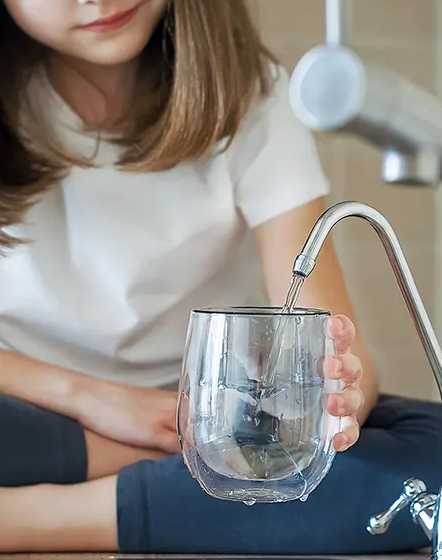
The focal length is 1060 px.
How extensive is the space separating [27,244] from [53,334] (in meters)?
0.12

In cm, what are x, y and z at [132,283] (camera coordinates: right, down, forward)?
(-11, 0, 135)

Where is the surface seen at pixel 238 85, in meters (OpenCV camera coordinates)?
(0.02, -0.24, 1.29)

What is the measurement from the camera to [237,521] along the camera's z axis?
971 millimetres

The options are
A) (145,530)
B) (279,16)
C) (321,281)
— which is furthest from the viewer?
(279,16)

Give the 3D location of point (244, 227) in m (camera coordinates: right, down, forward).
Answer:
(0.03, -0.07, 1.36)

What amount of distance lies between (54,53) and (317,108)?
3.22ft

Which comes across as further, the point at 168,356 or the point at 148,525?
the point at 168,356

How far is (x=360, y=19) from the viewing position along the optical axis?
202 centimetres

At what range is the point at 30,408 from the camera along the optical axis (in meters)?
1.07

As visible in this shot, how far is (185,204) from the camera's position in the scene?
4.37 feet

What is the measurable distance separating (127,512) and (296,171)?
1.61ft

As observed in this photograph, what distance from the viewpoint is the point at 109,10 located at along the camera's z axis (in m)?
1.25

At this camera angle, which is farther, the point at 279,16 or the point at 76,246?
the point at 279,16

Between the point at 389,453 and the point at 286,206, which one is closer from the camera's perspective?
the point at 389,453

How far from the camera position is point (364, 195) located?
79.6 inches

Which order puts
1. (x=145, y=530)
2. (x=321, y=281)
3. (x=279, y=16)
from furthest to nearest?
(x=279, y=16) → (x=321, y=281) → (x=145, y=530)

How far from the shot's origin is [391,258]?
817 millimetres

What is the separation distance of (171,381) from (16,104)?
41 centimetres

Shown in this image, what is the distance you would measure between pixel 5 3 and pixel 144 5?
183 millimetres

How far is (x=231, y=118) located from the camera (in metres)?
1.28

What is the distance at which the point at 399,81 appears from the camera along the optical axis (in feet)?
1.58

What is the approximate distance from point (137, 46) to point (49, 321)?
364mm
